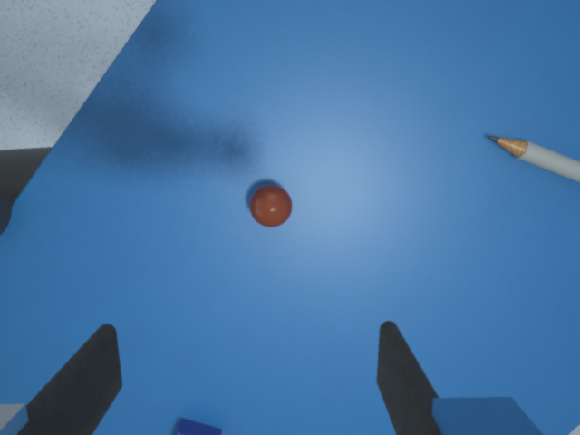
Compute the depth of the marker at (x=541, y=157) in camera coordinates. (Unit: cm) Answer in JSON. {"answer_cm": 35.5}
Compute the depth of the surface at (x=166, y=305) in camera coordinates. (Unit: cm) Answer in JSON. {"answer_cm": 38.6}
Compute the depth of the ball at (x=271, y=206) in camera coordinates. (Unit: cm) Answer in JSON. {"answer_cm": 32.9}
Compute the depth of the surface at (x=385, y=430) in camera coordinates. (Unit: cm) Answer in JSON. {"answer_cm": 43.4}
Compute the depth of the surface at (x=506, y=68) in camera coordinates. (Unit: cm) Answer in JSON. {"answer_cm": 35.3}
